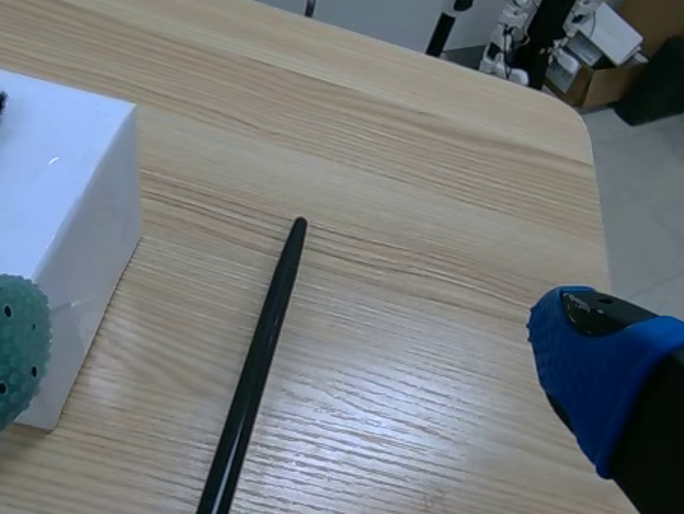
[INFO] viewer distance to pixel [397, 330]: 29.4 cm
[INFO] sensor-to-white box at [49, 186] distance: 20.4 cm
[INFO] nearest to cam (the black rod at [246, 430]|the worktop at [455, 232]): the black rod
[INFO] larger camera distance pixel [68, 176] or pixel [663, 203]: pixel [663, 203]
